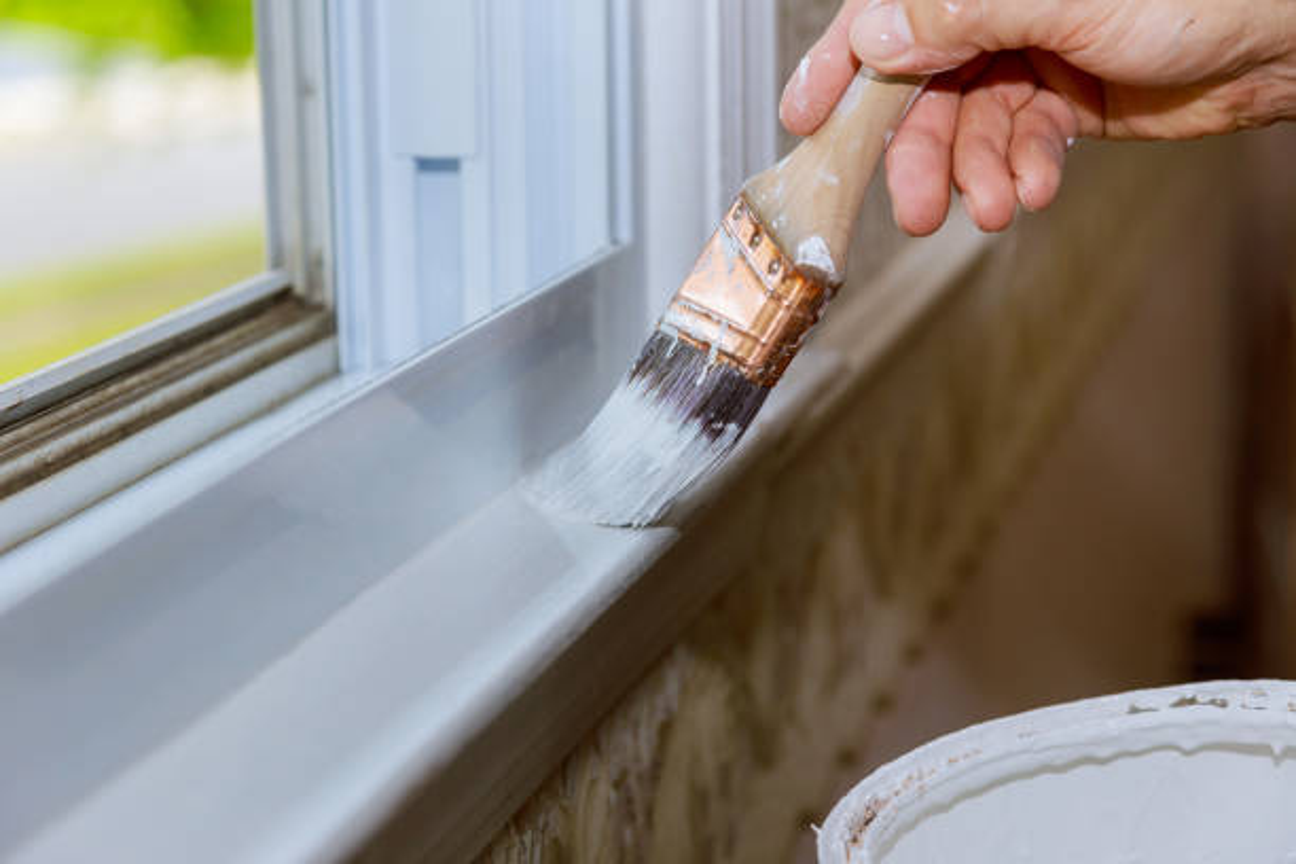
how wide the wooden brush handle is? The real width of the wooden brush handle is roughly 2.2 centimetres.
Tell me if the brush bristles would slide into a 6 centimetres opening without touching the sides. (yes/no) Yes
Before the grasp: does the paintbrush fit within a 8 centimetres grip aperture? (yes/no) Yes
